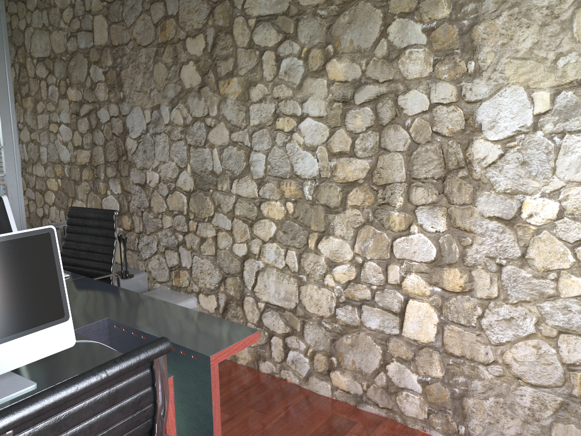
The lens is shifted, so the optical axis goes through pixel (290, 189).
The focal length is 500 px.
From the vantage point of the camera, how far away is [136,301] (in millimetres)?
2325

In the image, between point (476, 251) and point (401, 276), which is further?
point (401, 276)

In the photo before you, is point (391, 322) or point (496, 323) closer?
point (496, 323)

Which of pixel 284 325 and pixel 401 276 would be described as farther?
pixel 284 325

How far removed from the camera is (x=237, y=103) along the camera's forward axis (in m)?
2.98

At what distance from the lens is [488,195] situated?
2.16m

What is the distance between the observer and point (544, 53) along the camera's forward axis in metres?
1.97

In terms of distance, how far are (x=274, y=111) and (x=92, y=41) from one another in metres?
1.83

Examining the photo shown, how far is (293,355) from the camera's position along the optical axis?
116 inches

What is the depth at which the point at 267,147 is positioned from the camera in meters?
2.88

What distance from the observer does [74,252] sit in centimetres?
321

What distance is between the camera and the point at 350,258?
8.65 ft

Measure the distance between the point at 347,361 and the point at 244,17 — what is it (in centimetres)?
200

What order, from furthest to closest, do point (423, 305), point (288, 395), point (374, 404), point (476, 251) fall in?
1. point (288, 395)
2. point (374, 404)
3. point (423, 305)
4. point (476, 251)

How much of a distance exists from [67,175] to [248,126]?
211 cm

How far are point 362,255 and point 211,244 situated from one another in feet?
3.65

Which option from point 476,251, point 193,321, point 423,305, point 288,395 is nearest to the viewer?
point 193,321

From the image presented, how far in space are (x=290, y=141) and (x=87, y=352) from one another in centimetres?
148

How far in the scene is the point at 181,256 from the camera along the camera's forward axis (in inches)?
136

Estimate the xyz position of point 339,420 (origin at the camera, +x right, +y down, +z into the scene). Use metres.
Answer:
(0.25, 1.20, 2.61)

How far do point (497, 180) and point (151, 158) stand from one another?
2.33 meters

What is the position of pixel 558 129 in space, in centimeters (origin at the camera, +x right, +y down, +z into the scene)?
(105, -24, 197)

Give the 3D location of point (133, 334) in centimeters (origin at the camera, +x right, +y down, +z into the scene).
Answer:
(-64, 59, 204)
